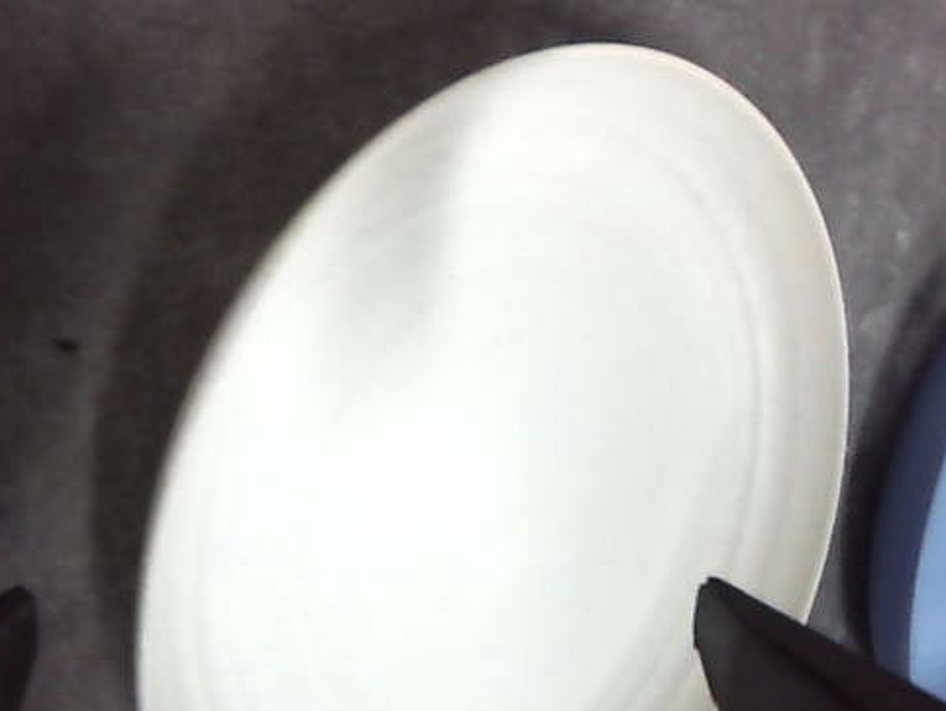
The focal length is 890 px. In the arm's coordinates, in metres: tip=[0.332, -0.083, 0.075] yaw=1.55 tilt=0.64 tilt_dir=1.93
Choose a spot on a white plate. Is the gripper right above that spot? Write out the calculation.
White plate: pixel (513, 454)
Spot straight below the gripper: (227, 528)
Gap right in the image ≈ 0.075 m
Gap up in the image ≈ 0.004 m
Image right, in the arm's axes = (cos(yaw), sin(yaw)) = (cos(1.55), sin(1.55)) = (0.021, 1.000)
Image up, in the arm's axes = (-sin(yaw), cos(yaw)) = (-1.000, 0.021)
Move = gap right × image right + gap up × image up = 0.075 × (0.021, 1.000) + 0.004 × (-1.000, 0.021) = (-0.002, 0.075) m
New position = tip + move = (0.332, -0.083) + (-0.002, 0.075) = (0.330, -0.008) m
Length of the move = √((-0.002)² + 0.075²) = 0.075 m
Lined up (within 0.02 m)? 0.075 ≥ 0.02, so no
